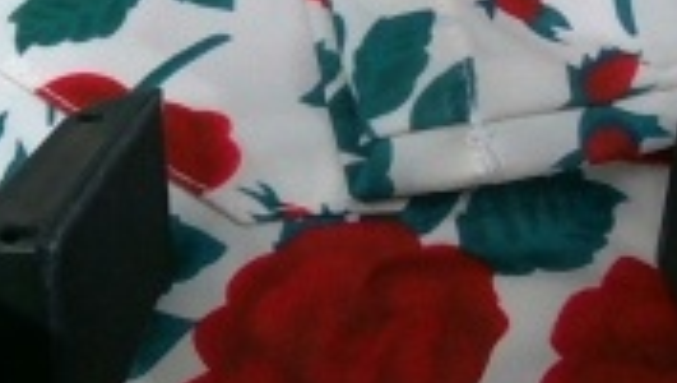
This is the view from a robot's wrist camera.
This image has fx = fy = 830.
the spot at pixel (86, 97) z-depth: 11.2 centimeters
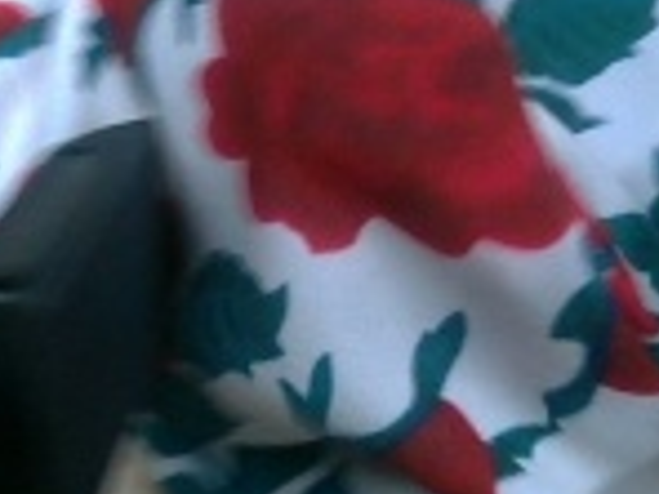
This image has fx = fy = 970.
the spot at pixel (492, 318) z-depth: 7.8 centimeters
